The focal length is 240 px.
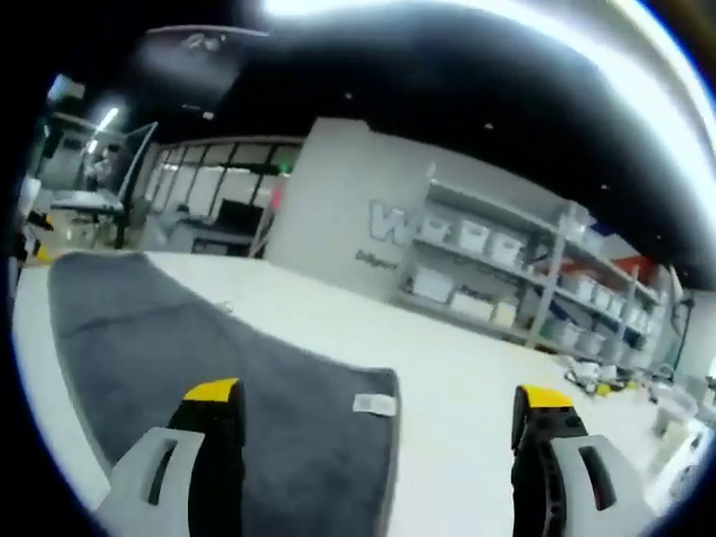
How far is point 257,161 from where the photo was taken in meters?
3.484

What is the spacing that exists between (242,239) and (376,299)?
174.3cm

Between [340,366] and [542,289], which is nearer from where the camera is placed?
[340,366]

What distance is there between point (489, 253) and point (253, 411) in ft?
7.210

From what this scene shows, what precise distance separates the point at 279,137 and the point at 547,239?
4.269 m

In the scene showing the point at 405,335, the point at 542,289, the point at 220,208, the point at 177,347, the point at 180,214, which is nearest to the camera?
the point at 177,347

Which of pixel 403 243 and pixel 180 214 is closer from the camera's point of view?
pixel 180 214

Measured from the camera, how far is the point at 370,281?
9.088ft

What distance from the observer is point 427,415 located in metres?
0.275

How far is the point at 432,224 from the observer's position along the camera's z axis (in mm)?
2203

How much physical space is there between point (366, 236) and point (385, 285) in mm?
619

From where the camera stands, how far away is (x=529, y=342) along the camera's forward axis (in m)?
1.914

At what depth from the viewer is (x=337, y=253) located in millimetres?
2800

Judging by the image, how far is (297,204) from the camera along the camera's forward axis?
9.175 feet

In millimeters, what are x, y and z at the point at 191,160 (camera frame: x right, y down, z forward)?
(-4065, -2644, 3663)

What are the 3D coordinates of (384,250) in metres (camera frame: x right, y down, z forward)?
(0.132, -0.327, 2.747)

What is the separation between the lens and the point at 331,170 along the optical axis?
275.0cm

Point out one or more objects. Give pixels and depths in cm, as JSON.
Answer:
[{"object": "towel", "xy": [190, 336], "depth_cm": 25.2}, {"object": "counter", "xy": [470, 380], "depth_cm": 43.0}, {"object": "small white label", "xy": [374, 404], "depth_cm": 26.3}]
